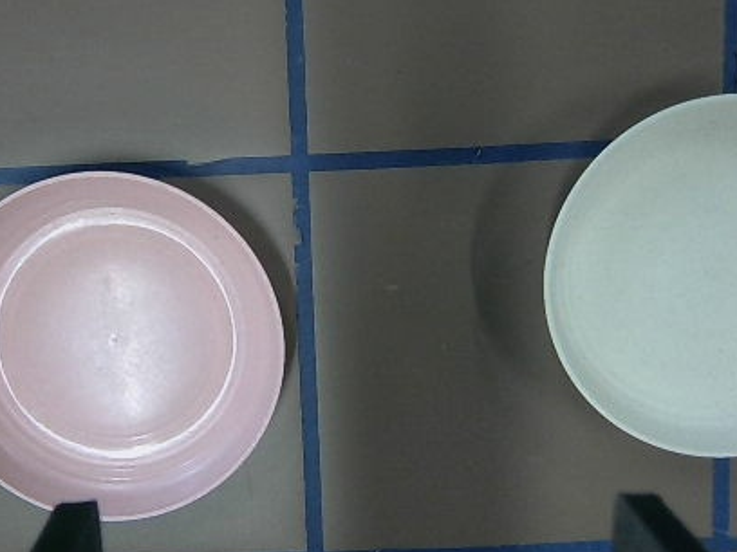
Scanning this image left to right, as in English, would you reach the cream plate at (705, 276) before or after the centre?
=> after
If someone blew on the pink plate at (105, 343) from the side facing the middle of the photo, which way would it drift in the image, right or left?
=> left
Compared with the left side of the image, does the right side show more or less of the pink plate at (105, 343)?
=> less
